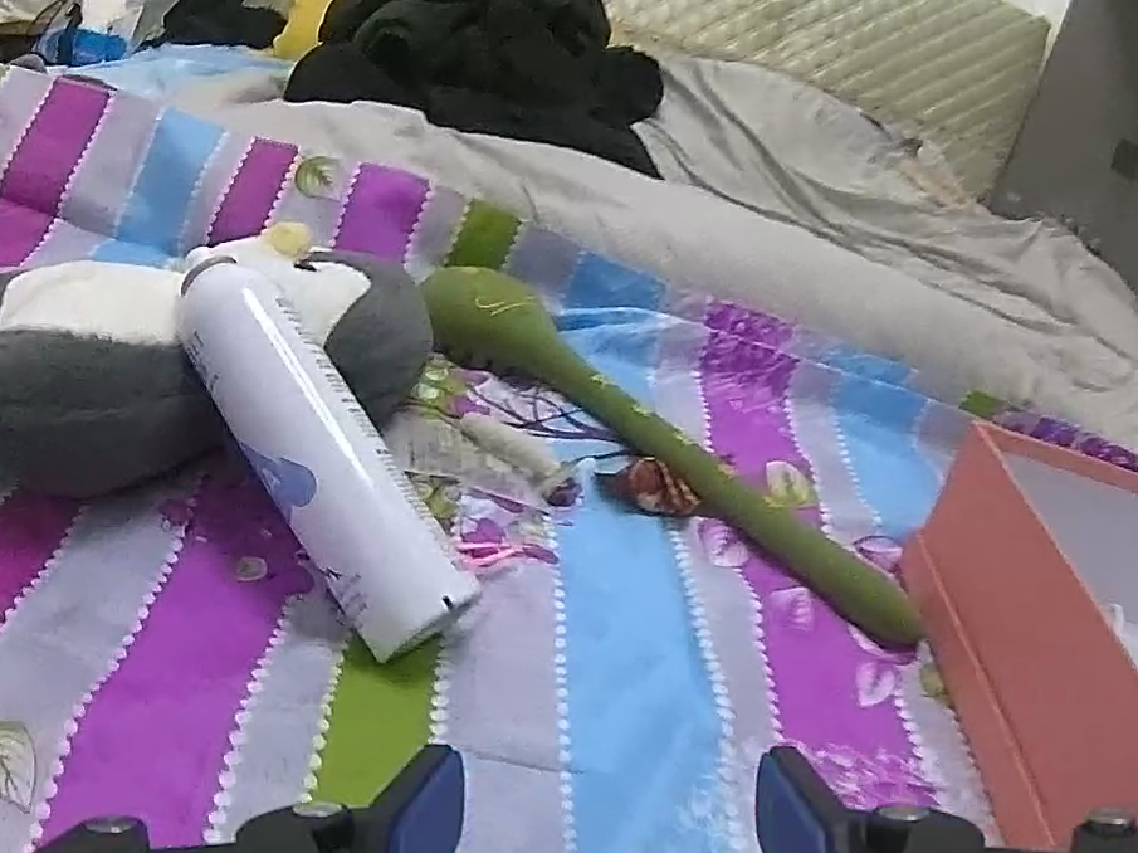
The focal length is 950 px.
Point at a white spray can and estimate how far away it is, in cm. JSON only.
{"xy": [323, 462], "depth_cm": 43.8}
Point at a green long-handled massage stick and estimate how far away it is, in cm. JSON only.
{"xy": [678, 462], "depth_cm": 64.0}
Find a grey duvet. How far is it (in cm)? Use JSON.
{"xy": [804, 175], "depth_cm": 115.8}
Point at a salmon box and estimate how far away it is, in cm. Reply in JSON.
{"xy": [1093, 741], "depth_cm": 40.2}
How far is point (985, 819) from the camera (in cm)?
46.2
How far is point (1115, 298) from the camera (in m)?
1.31
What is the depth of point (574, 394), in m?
0.68
